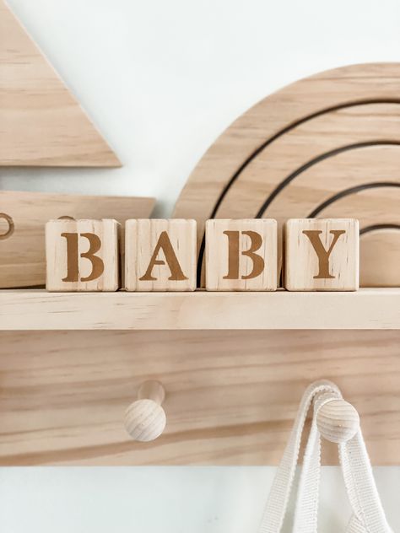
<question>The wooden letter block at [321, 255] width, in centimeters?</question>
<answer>I'd estimate 4.0 centimeters.</answer>
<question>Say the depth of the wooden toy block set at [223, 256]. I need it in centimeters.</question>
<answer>42.8 centimeters.</answer>
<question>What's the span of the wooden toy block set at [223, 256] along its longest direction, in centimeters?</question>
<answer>Estimated 17.1 centimeters.</answer>
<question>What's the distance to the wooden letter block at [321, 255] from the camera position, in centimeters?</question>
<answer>The depth is 42.6 centimeters.</answer>
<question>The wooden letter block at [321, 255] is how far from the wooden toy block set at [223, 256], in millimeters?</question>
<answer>About 54 millimeters.</answer>
